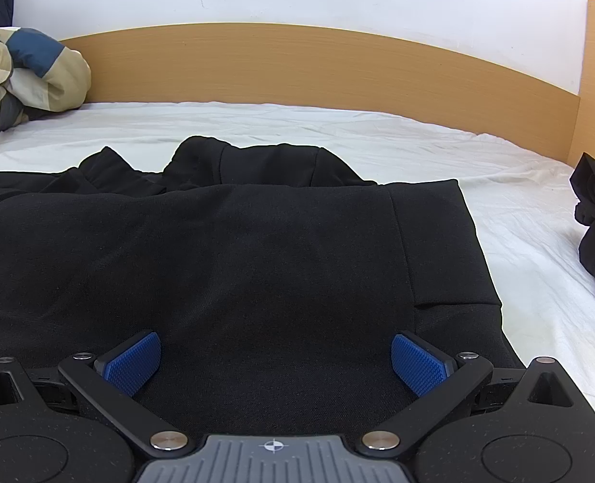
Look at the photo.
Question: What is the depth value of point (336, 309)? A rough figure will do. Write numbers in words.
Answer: Seventeen centimetres.

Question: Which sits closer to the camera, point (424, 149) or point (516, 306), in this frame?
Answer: Point (516, 306).

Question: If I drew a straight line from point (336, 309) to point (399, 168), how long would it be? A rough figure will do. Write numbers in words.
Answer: Forty-one centimetres.

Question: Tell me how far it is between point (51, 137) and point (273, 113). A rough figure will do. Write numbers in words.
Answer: Forty-nine centimetres.

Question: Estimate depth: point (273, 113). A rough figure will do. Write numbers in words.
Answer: Eighty centimetres.

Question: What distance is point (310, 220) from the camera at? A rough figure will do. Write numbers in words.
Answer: Twenty-one centimetres.

